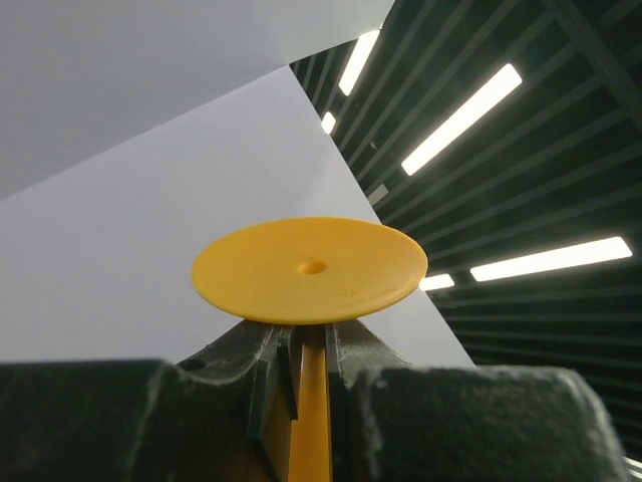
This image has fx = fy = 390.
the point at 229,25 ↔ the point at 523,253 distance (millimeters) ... 2296
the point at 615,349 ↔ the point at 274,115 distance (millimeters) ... 2388
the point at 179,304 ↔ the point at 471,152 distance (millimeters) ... 2081
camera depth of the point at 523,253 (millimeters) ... 2443
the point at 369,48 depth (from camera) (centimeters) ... 270.8
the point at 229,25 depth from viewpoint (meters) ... 0.682
